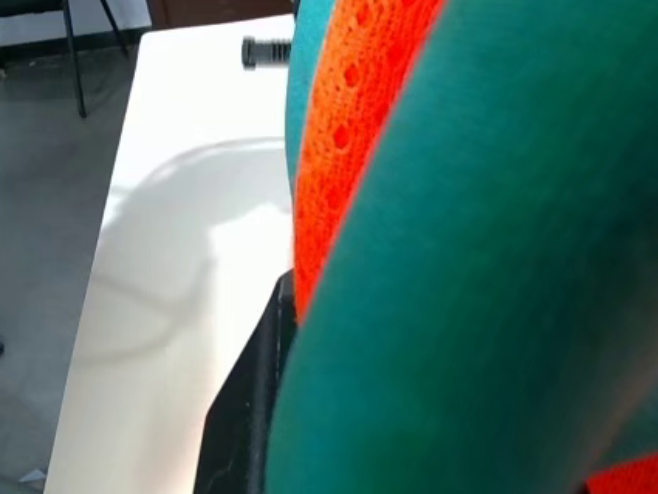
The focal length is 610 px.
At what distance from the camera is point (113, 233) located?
40.3 cm

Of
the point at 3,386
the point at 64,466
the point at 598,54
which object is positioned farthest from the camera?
the point at 3,386

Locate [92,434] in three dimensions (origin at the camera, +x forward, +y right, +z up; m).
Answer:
(0.299, -0.117, -0.092)

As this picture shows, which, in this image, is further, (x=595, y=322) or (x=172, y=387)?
(x=172, y=387)

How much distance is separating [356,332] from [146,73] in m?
0.567

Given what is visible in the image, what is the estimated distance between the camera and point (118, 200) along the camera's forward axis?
0.429 m

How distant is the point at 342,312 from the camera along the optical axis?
63 millimetres

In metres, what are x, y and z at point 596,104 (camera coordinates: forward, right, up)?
(0.056, 0.024, 0.013)

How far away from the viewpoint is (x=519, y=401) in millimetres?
62

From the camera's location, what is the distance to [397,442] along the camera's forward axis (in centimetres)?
6.2

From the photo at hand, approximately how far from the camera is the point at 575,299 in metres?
0.061

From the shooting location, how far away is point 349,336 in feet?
0.205

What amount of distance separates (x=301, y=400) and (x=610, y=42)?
46 millimetres

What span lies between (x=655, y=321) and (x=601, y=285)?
11mm

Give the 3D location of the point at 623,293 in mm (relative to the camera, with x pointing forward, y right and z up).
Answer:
(63, 30, -5)

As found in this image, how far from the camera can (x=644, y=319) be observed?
6.6cm

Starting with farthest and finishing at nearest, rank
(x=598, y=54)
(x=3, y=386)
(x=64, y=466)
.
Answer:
(x=3, y=386) → (x=64, y=466) → (x=598, y=54)

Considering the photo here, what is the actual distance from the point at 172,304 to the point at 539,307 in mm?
318

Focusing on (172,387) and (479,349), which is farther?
(172,387)

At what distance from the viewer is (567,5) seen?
0.055 meters

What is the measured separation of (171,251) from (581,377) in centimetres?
34.8

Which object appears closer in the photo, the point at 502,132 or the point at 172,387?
the point at 502,132
